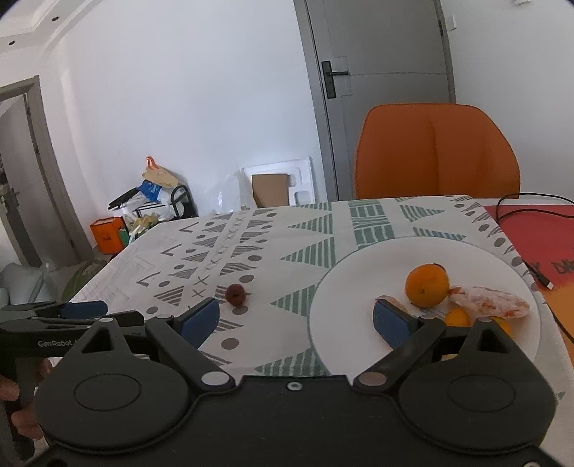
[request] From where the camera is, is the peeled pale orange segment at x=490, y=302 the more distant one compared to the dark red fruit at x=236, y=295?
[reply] no
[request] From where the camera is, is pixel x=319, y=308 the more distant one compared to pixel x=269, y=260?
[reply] no
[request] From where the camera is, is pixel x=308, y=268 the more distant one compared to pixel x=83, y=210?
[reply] no
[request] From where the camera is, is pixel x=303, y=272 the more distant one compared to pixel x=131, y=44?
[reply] no
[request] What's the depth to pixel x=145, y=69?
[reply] Its depth is about 1.440 meters.
